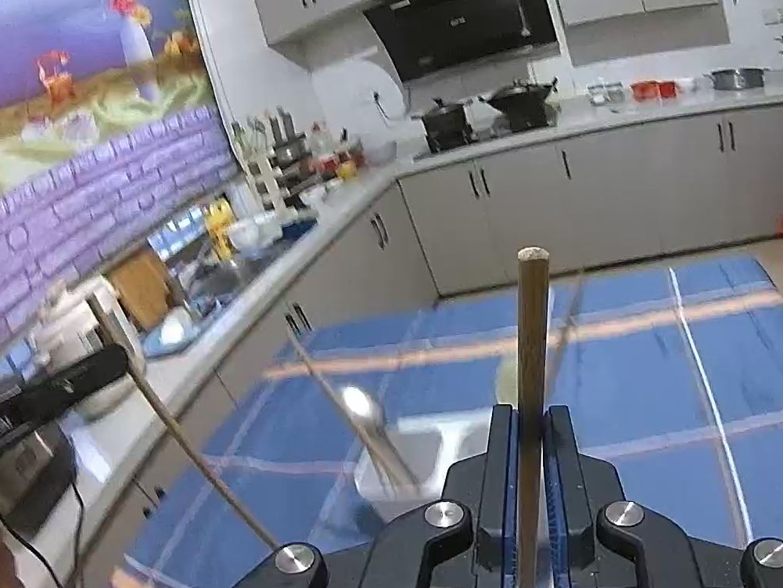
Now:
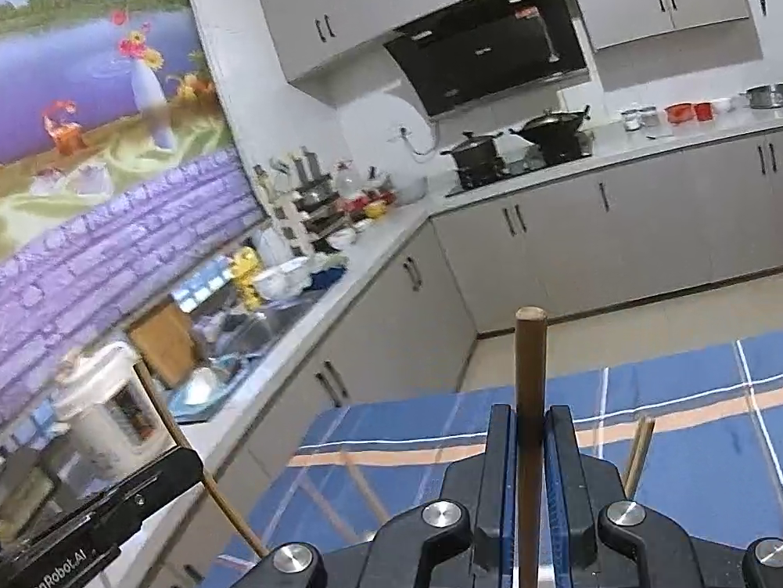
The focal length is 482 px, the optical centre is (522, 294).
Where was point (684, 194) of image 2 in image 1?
[643, 166]
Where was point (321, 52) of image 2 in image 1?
[301, 16]
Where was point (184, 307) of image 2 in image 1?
[161, 254]
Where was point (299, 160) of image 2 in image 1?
[274, 119]
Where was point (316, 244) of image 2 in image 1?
[287, 200]
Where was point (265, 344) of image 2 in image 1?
[235, 289]
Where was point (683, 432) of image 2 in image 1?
[616, 336]
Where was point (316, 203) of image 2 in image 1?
[289, 160]
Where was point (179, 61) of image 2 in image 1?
[167, 19]
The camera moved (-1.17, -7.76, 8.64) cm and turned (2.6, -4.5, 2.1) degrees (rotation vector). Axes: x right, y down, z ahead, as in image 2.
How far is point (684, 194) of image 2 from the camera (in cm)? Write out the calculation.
Match in image 1: (643, 166)
Lens distortion: too large to triangulate
Depth by eye: about 202.5 cm
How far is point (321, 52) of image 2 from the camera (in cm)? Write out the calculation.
Match in image 1: (301, 16)
Lens distortion: too large to triangulate
Depth by eye: about 207.4 cm
